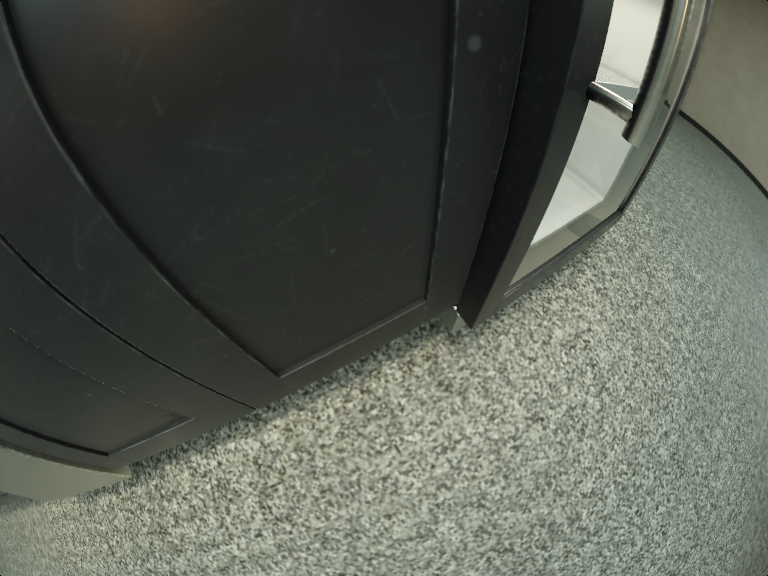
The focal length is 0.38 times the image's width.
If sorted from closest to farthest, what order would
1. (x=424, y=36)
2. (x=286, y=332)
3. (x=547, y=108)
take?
(x=424, y=36), (x=547, y=108), (x=286, y=332)

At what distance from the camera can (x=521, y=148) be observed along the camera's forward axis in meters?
0.213

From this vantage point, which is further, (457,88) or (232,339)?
(232,339)

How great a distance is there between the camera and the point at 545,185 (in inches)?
9.11

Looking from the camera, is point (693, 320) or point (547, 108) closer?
point (547, 108)

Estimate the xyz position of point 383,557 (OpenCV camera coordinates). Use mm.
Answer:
(-1, 482, 357)

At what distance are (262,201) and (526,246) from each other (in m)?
0.295

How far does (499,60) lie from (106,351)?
37.1cm

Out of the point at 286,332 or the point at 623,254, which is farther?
the point at 623,254

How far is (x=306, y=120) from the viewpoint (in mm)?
138

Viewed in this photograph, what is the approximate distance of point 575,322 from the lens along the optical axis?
58.7 cm

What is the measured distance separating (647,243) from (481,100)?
102.0 cm

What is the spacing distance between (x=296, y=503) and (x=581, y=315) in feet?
2.469

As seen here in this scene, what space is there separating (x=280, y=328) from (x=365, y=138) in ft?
0.639

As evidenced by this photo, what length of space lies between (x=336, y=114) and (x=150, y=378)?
27.7cm

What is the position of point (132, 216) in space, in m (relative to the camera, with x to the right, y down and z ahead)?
(-0.142, -0.040, 0.116)

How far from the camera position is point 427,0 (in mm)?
104

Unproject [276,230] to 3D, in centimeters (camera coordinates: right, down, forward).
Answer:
(-7.4, -3.9, 18.6)

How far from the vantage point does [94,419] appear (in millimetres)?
197

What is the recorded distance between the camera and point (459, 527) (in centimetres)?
38.2

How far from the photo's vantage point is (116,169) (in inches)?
3.65

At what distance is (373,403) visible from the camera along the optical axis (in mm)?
525

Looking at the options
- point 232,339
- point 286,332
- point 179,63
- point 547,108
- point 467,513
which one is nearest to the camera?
point 179,63
